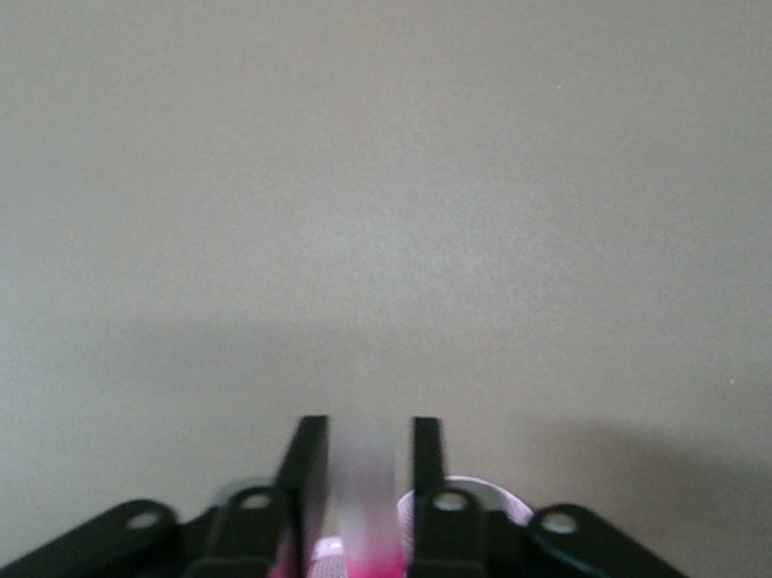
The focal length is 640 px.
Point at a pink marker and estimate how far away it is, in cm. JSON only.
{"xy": [363, 455], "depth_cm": 29.0}
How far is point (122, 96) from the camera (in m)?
0.374
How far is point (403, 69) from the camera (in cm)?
30.3
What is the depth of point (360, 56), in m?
0.313
